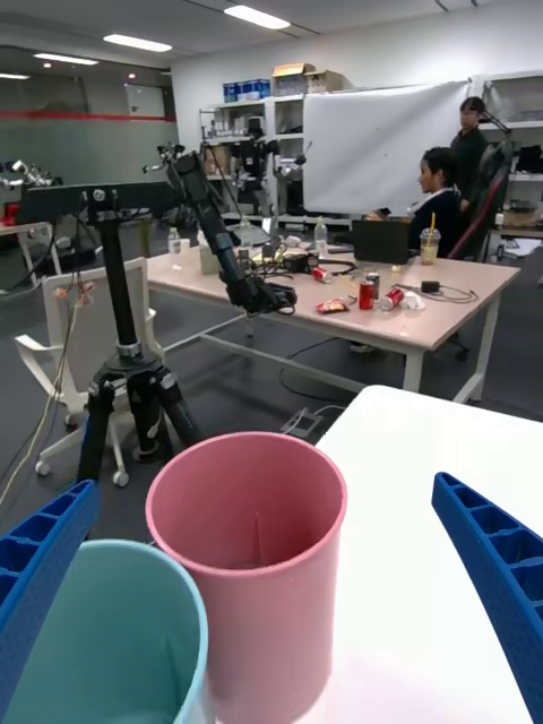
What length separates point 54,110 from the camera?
6376 millimetres

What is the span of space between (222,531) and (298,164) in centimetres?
516.1

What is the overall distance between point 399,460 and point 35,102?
24.883 ft

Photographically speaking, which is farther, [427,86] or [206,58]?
[206,58]

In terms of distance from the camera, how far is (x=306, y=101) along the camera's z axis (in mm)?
5943

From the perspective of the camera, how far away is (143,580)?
32.3 cm

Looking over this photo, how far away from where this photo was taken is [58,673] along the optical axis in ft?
1.11

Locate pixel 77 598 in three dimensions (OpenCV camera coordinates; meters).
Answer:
(-0.142, 0.174, 0.327)

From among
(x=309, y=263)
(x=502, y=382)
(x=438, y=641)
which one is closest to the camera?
(x=438, y=641)

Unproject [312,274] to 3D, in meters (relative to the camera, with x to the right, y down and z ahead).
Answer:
(0.203, -0.423, 2.083)

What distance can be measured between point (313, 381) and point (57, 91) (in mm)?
6391

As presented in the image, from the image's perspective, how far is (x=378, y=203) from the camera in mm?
5881

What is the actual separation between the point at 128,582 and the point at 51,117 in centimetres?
774.0

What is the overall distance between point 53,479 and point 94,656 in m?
1.89

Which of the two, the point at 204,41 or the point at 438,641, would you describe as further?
the point at 204,41

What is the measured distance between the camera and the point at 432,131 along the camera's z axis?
16.988 ft

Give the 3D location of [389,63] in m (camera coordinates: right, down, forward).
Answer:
(1.566, -3.917, 5.728)

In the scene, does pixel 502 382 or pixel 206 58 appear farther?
pixel 206 58

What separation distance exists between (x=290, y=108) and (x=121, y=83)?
2.66 metres

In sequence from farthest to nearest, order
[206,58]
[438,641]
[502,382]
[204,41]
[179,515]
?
[206,58]
[204,41]
[502,382]
[438,641]
[179,515]

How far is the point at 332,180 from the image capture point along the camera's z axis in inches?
240.59

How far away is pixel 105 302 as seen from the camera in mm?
1752

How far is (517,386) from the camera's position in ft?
8.48
